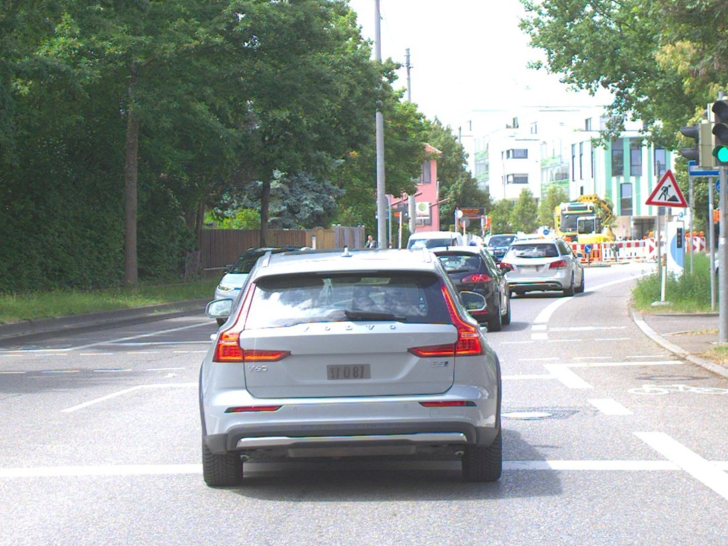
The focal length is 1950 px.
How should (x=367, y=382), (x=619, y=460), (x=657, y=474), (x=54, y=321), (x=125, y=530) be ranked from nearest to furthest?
(x=125, y=530)
(x=367, y=382)
(x=657, y=474)
(x=619, y=460)
(x=54, y=321)

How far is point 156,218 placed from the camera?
58369mm

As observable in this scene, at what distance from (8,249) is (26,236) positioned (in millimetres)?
756

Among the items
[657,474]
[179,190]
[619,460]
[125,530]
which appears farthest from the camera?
[179,190]

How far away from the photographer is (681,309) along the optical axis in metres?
35.7

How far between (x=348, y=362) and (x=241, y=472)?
1.04 meters

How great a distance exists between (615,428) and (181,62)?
32.6 metres

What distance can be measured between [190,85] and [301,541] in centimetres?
3948

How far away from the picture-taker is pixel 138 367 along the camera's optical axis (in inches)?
1007

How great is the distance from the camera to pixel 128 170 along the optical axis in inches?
2070

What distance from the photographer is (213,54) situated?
47.2 meters

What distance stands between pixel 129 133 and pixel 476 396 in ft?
131

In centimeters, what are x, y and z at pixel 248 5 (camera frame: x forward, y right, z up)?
(4407, -261, 604)

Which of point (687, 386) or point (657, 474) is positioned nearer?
point (657, 474)

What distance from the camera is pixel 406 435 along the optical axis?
1106 cm

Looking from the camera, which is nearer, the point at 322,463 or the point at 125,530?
the point at 125,530

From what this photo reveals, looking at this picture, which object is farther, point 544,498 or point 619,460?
point 619,460

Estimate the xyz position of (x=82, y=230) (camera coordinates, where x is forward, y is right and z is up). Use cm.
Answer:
(5254, -763, 115)

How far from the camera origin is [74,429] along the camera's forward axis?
16751 mm

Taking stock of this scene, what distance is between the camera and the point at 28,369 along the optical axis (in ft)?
85.5

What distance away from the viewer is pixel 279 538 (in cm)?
1015

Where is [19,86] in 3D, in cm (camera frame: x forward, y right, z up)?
(3815, -678, 366)

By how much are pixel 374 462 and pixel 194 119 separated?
38.0 metres
